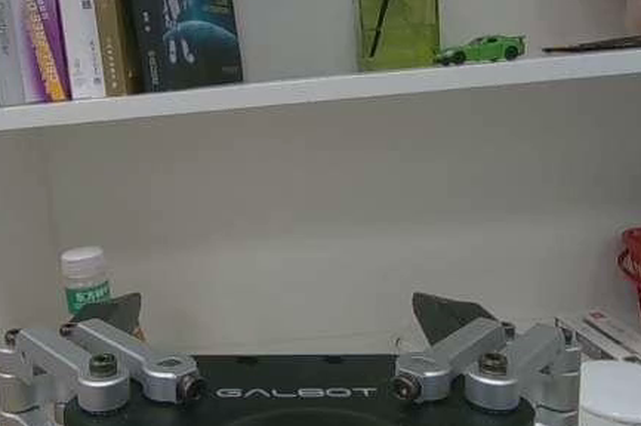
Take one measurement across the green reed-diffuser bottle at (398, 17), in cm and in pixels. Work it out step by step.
True size ≈ 8.9 cm
Edges: (358, 17), (438, 17)
Apparent size = 438 − 358 = 80 px
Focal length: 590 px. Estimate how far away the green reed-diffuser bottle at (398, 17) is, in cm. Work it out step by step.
Depth = focal length × true size / apparent size = 590 × 8.9 / 80 = 65.6 cm
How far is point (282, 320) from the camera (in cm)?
76.4
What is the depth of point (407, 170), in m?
0.73
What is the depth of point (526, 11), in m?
0.69
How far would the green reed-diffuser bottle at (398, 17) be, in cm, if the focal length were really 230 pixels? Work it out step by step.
Depth = focal length × true size / apparent size = 230 × 8.9 / 80 = 25.6 cm
